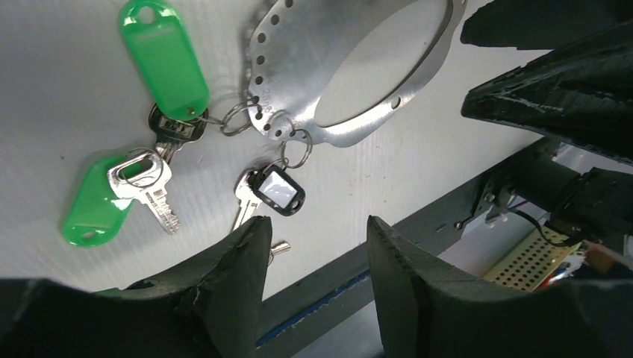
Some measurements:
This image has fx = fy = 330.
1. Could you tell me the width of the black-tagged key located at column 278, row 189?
To fit around the black-tagged key located at column 278, row 189, the fingers should spread 2.2 centimetres.
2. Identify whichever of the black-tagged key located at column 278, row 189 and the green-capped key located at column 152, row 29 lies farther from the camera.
When the black-tagged key located at column 278, row 189 and the green-capped key located at column 152, row 29 are compared by camera distance, the farther is the black-tagged key.
